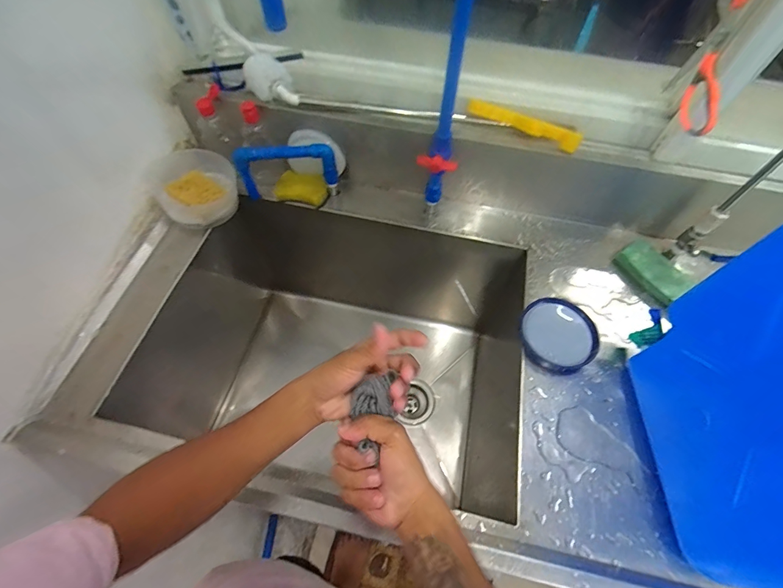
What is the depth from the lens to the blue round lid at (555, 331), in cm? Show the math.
Edges: (520, 336), (599, 336)
Actual size across the view ≈ 12.8 cm
Apparent size = 599 − 520 = 79 px
Focal length ≈ 370 px
Distance = focal length × actual size ÷ apparent size = 370 × 12.8 ÷ 79 = 59.9 cm
